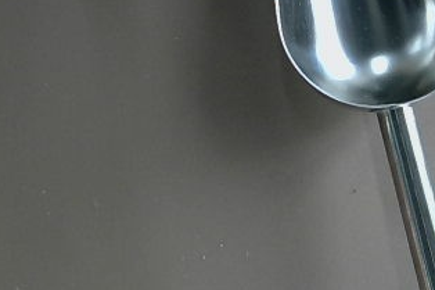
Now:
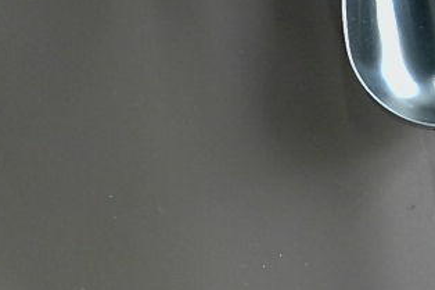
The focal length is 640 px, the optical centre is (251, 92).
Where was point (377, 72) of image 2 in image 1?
[312, 55]
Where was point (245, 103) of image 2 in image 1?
[182, 91]
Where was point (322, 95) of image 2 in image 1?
[260, 80]
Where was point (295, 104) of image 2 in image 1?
[233, 91]
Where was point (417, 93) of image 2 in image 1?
[353, 75]
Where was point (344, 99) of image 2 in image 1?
[282, 83]
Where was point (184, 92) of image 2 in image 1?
[118, 81]
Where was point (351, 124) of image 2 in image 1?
[290, 109]
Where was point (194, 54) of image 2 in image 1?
[127, 42]
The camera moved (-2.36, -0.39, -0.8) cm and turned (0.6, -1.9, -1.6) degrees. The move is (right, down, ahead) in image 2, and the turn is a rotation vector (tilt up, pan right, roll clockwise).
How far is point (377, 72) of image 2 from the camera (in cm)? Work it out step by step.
In image 1: (312, 55)
Lens distortion: small
Corrected for the turn = (312, 55) rotated by (-0.6, 1.9, 1.6) degrees = (334, 64)
Shift in x = 334 - 377 = -43 px
Pixels from centre = 334 - 251 = 83 px
Depth = (focal length * move right - pixels from centre * move ahead) / shift = (640 * (-2.36) - 83 * (-0.8)) / (-43) = (-1510.4 - (-66.4)) / (-43) = -1444 / (-43) = 33.6 cm
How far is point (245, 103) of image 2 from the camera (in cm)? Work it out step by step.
In image 1: (182, 91)
Lens distortion: small
Corrected for the turn = (182, 91) rotated by (-0.6, 1.9, 1.6) degrees = (203, 96)
Shift in x = 203 - 245 = -42 px
Pixels from centre = 203 - 251 = -48 px
Depth = (focal length * move right - pixels from centre * move ahead) / shift = (640 * (-2.36) - (-48) * (-0.8)) / (-42) = (-1510.4 - 38.4) / (-42) = -1548.8 / (-42) = 36.9 cm
